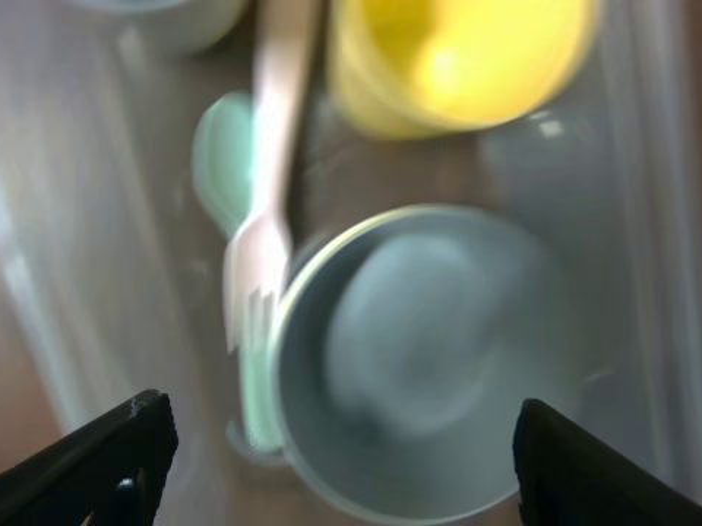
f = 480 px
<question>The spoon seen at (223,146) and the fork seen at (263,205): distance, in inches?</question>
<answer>1.3 in.</answer>
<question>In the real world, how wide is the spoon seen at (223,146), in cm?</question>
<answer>2.6 cm.</answer>
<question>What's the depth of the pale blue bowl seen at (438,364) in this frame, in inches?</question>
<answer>8.2 in.</answer>
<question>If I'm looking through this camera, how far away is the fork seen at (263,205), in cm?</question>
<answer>20.9 cm.</answer>
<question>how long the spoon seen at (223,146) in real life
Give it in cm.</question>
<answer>5.8 cm.</answer>
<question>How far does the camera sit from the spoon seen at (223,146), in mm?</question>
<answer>212 mm.</answer>
